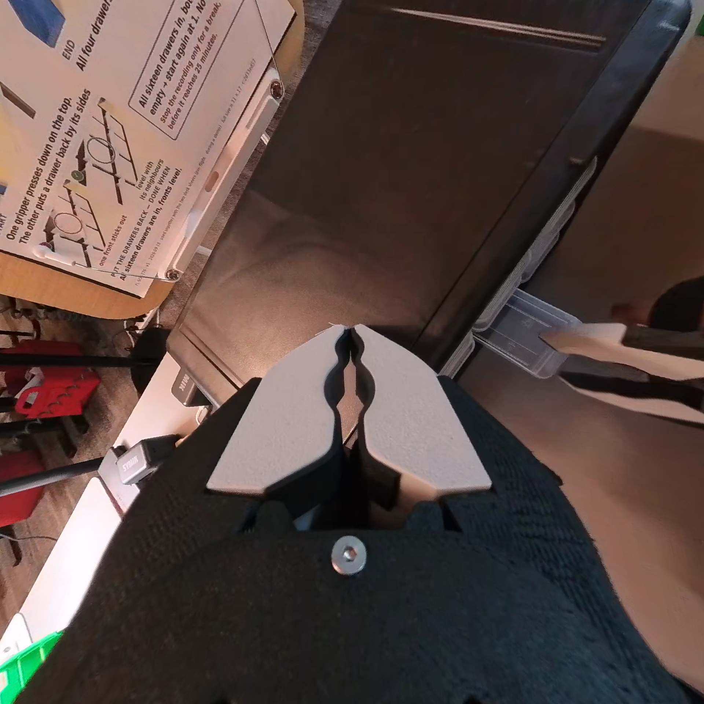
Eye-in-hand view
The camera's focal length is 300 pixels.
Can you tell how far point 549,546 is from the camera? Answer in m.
0.054 metres
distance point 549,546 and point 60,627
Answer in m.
0.954 metres
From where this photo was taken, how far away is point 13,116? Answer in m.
0.192 metres
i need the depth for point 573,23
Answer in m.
0.118 metres
